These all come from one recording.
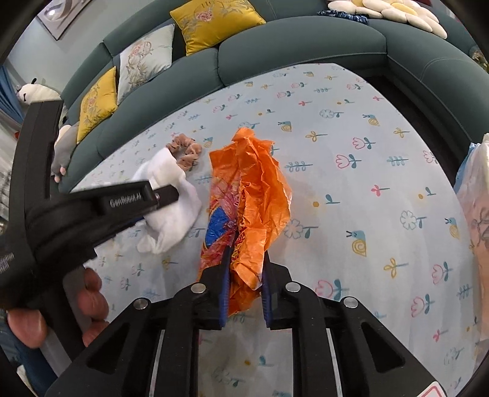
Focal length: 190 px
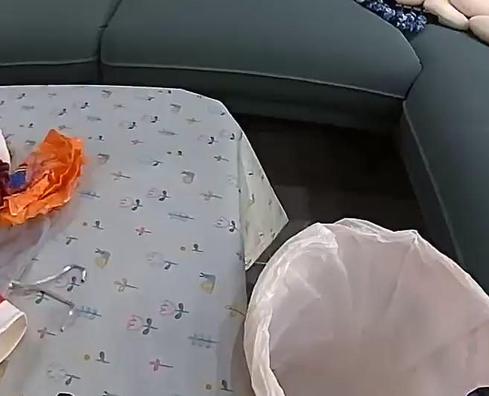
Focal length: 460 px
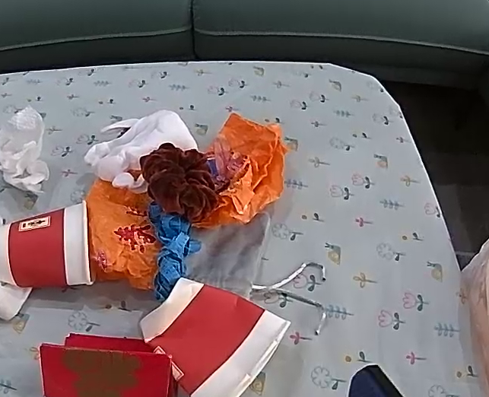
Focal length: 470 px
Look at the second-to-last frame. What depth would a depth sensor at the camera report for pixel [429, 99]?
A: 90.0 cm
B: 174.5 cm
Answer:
A
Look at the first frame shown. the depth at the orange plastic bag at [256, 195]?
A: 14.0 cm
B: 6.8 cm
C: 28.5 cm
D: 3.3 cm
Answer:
A
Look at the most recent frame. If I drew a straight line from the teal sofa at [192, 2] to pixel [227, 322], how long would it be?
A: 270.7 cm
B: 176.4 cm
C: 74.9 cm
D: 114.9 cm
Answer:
C
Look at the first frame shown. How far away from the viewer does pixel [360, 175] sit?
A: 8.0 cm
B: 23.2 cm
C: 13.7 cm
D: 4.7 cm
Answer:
C
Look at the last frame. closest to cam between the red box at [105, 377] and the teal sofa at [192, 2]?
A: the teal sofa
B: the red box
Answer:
B
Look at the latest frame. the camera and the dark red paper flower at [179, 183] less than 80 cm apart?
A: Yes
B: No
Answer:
A
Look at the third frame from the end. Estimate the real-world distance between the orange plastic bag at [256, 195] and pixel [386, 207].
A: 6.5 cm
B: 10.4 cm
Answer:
B
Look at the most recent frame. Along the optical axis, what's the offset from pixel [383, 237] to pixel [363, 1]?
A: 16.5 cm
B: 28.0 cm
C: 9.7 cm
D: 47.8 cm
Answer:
D
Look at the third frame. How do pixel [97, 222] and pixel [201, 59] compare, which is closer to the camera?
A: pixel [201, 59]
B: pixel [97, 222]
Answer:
B
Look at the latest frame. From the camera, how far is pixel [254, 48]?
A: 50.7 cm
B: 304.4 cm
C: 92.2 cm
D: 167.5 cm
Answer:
C
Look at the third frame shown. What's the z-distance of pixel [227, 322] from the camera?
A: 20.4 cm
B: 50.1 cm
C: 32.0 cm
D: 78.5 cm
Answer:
C
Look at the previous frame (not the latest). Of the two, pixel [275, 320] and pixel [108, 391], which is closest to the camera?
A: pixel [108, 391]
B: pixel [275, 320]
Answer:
A
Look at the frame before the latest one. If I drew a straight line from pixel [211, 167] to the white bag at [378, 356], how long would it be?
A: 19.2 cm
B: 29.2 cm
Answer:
B
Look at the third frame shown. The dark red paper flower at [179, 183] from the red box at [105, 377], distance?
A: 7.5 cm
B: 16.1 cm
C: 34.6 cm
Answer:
B
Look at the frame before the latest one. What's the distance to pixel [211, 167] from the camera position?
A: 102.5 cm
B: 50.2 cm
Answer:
B
